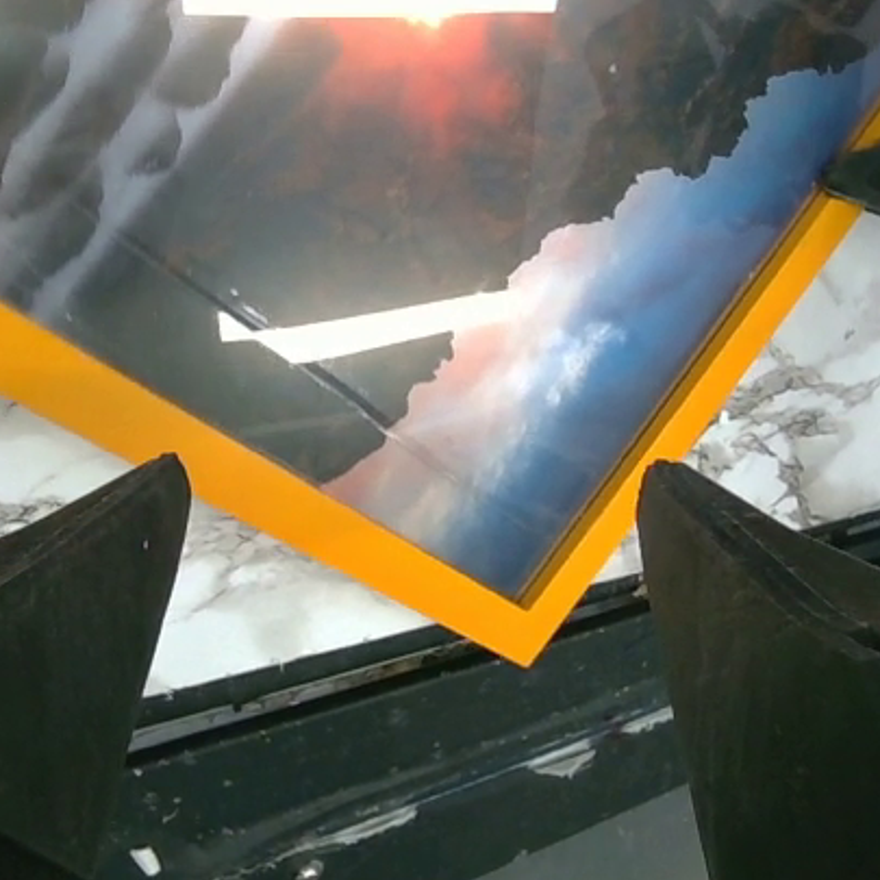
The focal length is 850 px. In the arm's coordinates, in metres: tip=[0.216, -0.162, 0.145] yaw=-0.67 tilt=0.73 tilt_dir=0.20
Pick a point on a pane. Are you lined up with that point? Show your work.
Pane: at (426, 244)
Where the gripper would land, going straight down: (226, 319)
Error right in the picture ≈ 0.067 m
Error up in the picture ≈ 0.016 m
Picture right, in the arm's axes = (cos(yaw), sin(yaw)) = (cos(-0.67), sin(-0.67)) = (0.784, -0.621)
Picture up, in the arm's axes = (-sin(yaw), cos(yaw)) = (0.621, 0.784)
Move = error right × picture right + error up × picture up = 0.067 × (0.784, -0.621) + 0.016 × (0.621, 0.784) = (0.062, -0.029) m
Target = tip + move = (0.216, -0.162) + (0.062, -0.029) = (0.278, -0.191) m
Length of the move = √(0.062² + (-0.029)²) = 0.068 m
Lined up (within 0.02 m)? 0.068 ≥ 0.02, so no
